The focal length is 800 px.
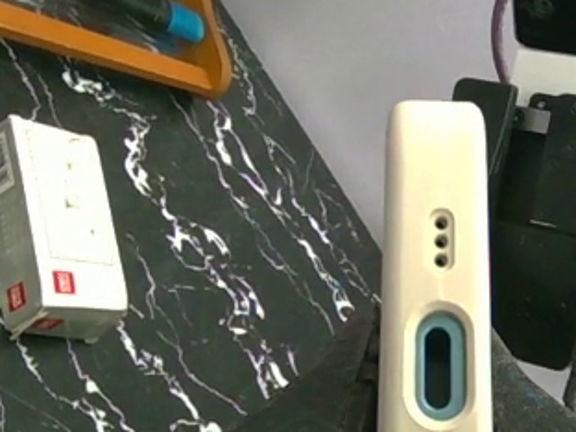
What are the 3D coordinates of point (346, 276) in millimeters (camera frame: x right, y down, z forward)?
(55, 54, 726)

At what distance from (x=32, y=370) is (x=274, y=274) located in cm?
23.7

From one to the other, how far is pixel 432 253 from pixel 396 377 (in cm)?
1.6

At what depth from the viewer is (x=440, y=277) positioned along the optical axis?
0.304 ft

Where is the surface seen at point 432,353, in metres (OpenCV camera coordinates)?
(0.017, 0.016, 0.090)

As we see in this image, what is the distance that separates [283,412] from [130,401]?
1.317 feet

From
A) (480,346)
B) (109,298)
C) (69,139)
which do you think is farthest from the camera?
(69,139)

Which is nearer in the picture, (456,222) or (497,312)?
(456,222)

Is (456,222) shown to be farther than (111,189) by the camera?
No

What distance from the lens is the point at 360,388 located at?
0.328 ft

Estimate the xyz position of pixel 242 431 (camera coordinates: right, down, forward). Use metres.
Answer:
(-0.005, 0.024, 0.090)

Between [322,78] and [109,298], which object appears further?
[322,78]

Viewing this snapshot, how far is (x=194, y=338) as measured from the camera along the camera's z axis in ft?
1.767

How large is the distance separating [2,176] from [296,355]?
10.13 inches

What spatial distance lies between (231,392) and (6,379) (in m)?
0.160

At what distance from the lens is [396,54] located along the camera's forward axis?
2.488ft

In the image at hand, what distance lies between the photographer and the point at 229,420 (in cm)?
52.9

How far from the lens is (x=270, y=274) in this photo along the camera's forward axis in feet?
2.089

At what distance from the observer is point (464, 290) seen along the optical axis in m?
0.091

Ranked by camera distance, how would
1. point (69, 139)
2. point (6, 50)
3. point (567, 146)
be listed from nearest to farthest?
point (567, 146)
point (69, 139)
point (6, 50)

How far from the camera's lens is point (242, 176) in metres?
0.666

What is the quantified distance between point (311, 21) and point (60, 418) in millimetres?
470

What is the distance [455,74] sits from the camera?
2.440 ft
